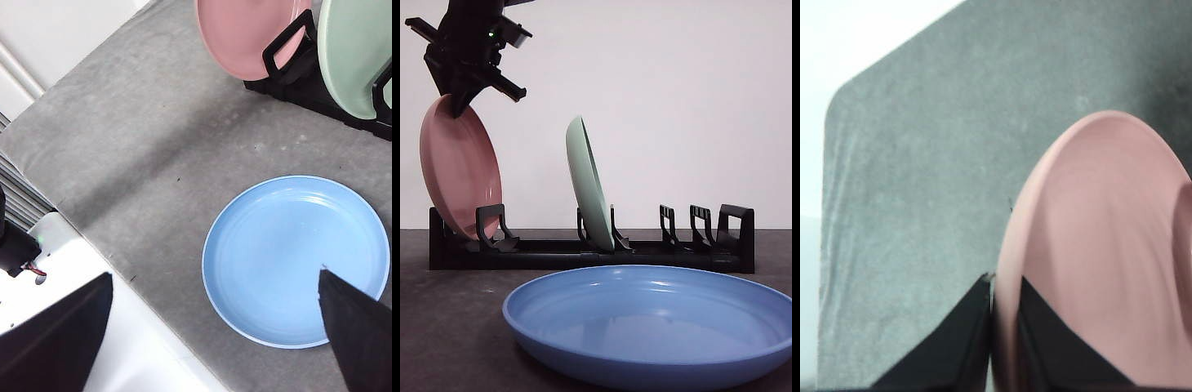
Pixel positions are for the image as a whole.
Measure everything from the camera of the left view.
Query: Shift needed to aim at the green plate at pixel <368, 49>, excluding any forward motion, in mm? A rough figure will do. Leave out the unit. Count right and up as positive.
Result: [182, 74]
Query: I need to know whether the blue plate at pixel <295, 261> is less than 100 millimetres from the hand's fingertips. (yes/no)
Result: no
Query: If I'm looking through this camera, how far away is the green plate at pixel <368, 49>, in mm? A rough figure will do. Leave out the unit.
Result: 440
